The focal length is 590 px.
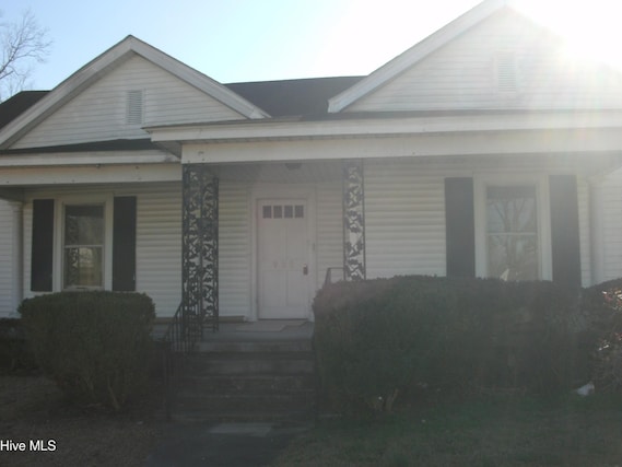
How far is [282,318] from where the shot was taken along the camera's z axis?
10512mm

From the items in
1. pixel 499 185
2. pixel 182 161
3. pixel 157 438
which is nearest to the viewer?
pixel 157 438

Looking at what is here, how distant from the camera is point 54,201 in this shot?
11.1 meters

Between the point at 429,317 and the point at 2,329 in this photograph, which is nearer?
the point at 429,317

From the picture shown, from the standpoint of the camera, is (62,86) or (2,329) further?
(62,86)

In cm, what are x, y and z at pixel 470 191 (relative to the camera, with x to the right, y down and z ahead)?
(268, -70, 990)

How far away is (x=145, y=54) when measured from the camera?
1148 cm

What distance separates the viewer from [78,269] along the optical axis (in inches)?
438

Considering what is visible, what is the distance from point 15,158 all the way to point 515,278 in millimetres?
8517

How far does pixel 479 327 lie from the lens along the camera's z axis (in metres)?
6.69

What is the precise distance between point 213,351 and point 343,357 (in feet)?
7.60

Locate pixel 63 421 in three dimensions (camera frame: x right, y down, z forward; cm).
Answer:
(-288, 219, 684)

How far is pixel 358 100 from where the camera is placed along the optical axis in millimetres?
10437

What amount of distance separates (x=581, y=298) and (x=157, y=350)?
5464 mm

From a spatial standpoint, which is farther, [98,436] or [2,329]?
[2,329]

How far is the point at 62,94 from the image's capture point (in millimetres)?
11693

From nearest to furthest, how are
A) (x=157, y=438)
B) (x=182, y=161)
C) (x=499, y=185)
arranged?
(x=157, y=438) < (x=182, y=161) < (x=499, y=185)

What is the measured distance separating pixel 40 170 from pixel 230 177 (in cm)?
313

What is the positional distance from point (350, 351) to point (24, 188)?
796cm

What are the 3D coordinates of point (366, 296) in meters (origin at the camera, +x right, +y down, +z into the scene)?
(0.60, 0.68, 6.36)

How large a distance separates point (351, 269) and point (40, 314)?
4.02 metres

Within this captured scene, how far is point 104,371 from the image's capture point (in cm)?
677

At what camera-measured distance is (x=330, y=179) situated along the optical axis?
34.4 ft
